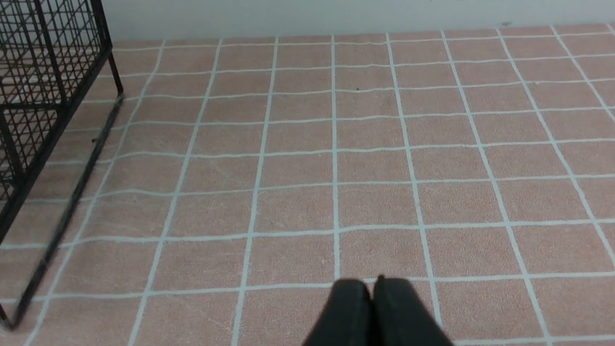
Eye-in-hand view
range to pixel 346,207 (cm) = 46.7
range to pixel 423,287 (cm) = 40.2
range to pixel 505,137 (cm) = 52.7
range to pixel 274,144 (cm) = 53.1
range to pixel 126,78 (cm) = 62.4
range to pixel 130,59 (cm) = 65.5
